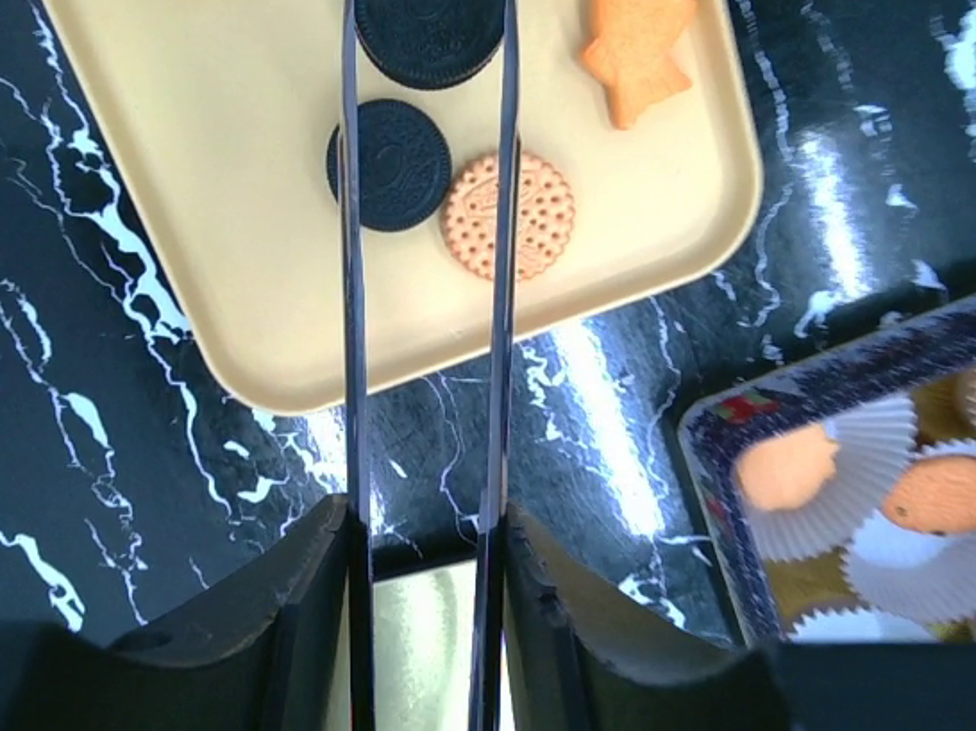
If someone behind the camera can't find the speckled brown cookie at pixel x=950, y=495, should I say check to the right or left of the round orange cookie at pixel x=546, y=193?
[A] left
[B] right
B
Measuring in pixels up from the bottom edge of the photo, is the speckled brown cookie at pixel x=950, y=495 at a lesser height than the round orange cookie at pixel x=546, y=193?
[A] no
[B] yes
B
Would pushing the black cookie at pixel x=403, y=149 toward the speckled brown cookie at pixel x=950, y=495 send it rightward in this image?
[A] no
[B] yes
B
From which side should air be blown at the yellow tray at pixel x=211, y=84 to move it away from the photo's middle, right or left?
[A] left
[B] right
B
